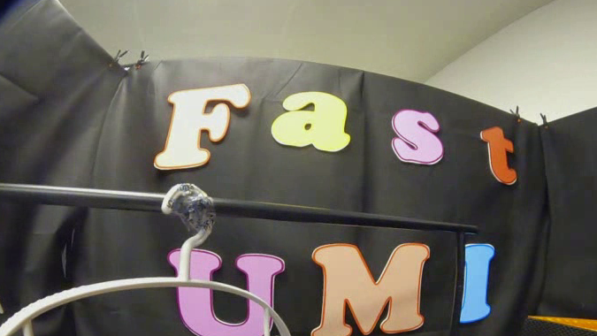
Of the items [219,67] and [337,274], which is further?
[219,67]

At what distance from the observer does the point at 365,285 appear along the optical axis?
1.986ft

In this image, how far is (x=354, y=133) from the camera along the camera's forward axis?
0.807 m

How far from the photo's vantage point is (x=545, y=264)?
0.613 metres

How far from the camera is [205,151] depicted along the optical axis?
2.525 ft

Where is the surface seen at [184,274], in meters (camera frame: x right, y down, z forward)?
(-0.096, 0.093, 0.203)

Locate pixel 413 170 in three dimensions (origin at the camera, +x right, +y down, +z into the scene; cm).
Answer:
(32.5, -0.3, 76.3)

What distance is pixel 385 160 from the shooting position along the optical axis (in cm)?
76.9

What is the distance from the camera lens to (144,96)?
33.32 inches

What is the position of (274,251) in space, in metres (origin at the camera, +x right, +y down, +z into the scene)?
(-0.060, 0.223, 0.644)

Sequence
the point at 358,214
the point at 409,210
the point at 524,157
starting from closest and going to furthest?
the point at 358,214, the point at 409,210, the point at 524,157

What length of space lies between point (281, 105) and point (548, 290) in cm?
107.4

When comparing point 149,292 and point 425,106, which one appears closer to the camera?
point 149,292

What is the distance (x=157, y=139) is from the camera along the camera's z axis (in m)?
0.785

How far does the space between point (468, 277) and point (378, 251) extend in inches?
12.07

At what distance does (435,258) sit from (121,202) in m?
0.730

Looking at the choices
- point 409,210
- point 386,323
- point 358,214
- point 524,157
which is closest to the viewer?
point 358,214

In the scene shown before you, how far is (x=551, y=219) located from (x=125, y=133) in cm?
145.0

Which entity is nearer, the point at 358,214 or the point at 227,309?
the point at 358,214

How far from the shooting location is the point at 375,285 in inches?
23.93

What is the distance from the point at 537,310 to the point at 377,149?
2.634 feet

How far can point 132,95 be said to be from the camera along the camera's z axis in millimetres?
843

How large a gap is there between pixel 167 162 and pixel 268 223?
0.362 metres
